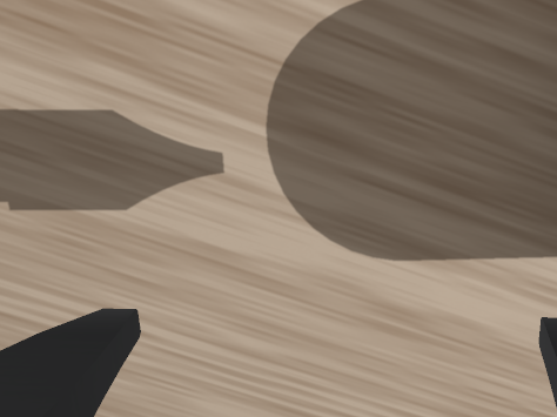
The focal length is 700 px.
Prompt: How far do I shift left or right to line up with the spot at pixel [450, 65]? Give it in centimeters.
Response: The arm's lateral step to align the jaws with the spot at pixel [450, 65] is 2.0 centimeters right.

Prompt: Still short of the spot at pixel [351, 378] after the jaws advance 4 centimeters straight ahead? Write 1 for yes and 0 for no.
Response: 1

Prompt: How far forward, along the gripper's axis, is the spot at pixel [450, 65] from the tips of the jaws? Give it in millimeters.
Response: The remaining forward travel before the fingers are even with the spot at pixel [450, 65] is 75 millimeters.

